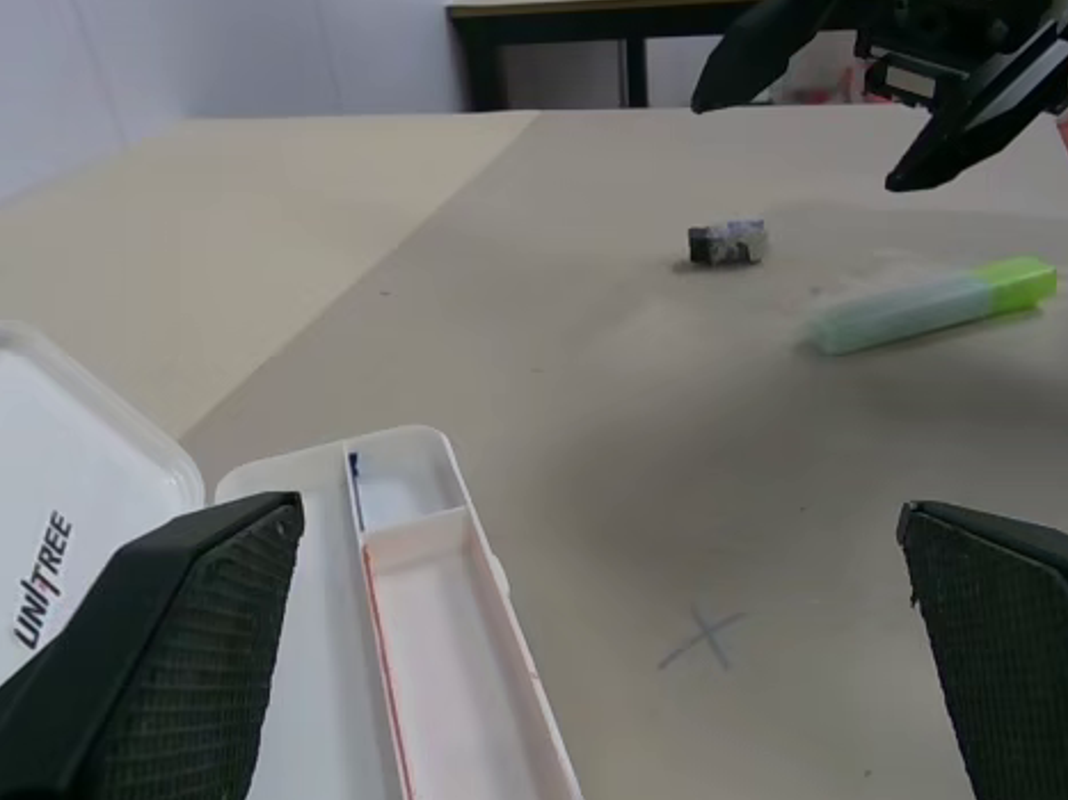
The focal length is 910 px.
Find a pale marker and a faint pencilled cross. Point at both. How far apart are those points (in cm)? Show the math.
Pale marker: at (927, 302), depth ≈ 38.4 cm
Faint pencilled cross: at (703, 643), depth ≈ 25.0 cm
Gap in the image plane ≈ 16.9 cm
Depth gap = 38.4 − 25.0 = 13.4 cm
Distance = √(gap in the image plane² + depth gap²) = √(16.9² + 13.4²) = 21.6 cm
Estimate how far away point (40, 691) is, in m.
0.062
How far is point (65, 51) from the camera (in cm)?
75.6
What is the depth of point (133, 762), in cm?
6.2
